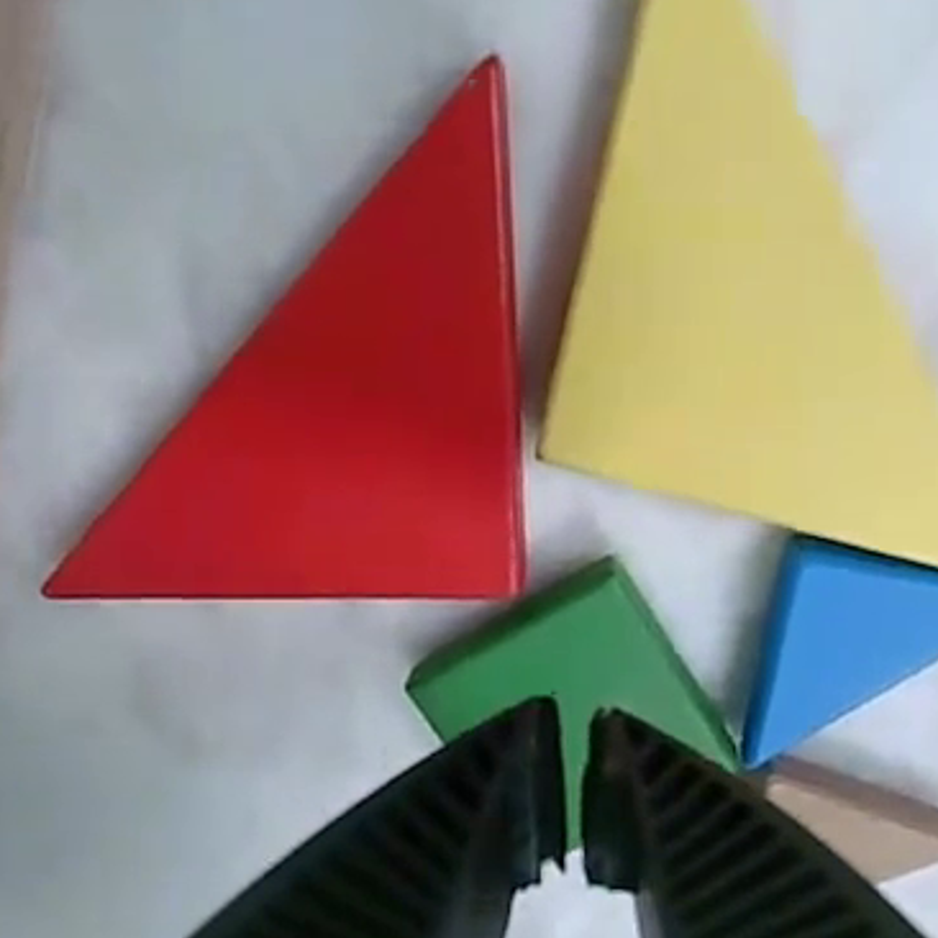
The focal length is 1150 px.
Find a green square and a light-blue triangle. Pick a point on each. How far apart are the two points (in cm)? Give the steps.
Green square: pixel (583, 647), depth ≈ 16.0 cm
Light-blue triangle: pixel (862, 621), depth ≈ 15.9 cm
Gap across the image ≈ 3.9 cm
Depth gap = 16.0 - 15.9 = 0.1 cm
Straight-line distance = sqrt(gap across the image^2 + depth gap^2) = sqrt(3.9^2 + 0.1^2) = 3.9 cm
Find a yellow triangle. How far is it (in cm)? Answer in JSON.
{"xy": [741, 372], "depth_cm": 14.7}
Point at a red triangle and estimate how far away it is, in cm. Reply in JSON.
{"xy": [344, 462], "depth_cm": 15.2}
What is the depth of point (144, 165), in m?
0.15
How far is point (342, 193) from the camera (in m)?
0.15
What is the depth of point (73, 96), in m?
0.14
